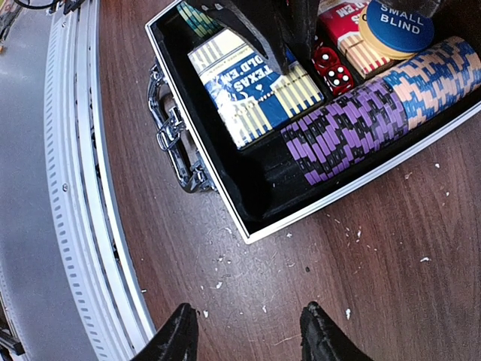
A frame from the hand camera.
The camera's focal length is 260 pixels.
How big is the gap between the gripper tips and the metal rail at pixel x=74, y=188?
Approximately 26.1 centimeters.
What is the lateral distance, with direction, from the gripper tips to the case handle at pixel x=169, y=131?
Probably 6.1 centimeters left.
In the direction the gripper is pointing, how far off is the case handle at pixel x=169, y=131?
That'd be 12.9 centimeters.
